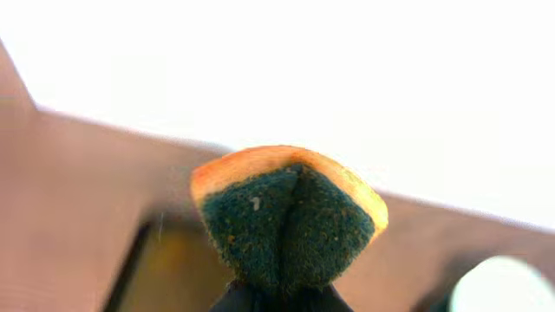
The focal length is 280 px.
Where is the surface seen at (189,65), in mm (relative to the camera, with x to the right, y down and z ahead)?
(-137, -139, 428)

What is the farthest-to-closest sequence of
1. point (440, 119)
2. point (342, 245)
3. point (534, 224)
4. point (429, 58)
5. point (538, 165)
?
point (534, 224) > point (538, 165) > point (440, 119) > point (429, 58) > point (342, 245)

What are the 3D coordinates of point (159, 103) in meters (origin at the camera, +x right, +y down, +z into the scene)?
(-0.213, -0.094, 0.497)

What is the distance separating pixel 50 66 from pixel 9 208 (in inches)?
9.28

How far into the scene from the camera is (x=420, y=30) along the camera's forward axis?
341 millimetres

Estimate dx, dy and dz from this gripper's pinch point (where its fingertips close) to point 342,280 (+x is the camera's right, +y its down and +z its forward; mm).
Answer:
(99, 157, 337)

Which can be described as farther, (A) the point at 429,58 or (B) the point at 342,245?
(A) the point at 429,58

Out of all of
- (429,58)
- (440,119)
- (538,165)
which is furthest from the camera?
(538,165)

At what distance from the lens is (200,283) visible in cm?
37.8

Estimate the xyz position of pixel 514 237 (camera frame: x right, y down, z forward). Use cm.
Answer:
(48.1, 16.6, 57.0)

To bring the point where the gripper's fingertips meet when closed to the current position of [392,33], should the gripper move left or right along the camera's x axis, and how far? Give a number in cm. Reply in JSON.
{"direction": "right", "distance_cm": 14.1}

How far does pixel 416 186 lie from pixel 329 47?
1.186 feet

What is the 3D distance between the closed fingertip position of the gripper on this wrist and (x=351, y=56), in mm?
342

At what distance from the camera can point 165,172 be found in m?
0.472

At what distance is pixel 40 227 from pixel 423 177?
632 millimetres

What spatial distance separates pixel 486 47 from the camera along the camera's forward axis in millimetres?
346

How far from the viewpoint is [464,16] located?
0.325m

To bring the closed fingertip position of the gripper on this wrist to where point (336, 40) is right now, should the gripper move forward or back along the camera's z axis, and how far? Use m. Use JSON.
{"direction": "forward", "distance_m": 0.266}

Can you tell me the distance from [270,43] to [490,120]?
0.351 metres

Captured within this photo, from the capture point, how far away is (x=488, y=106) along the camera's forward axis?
408 mm

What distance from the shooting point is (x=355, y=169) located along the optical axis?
55.6 centimetres

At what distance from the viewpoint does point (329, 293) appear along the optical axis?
0.062 metres

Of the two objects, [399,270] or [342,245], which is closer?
[342,245]

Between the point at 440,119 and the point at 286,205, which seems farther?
the point at 440,119

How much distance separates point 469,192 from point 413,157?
17.5 cm

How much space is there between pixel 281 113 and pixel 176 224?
0.789 ft

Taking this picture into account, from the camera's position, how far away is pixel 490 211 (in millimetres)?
601
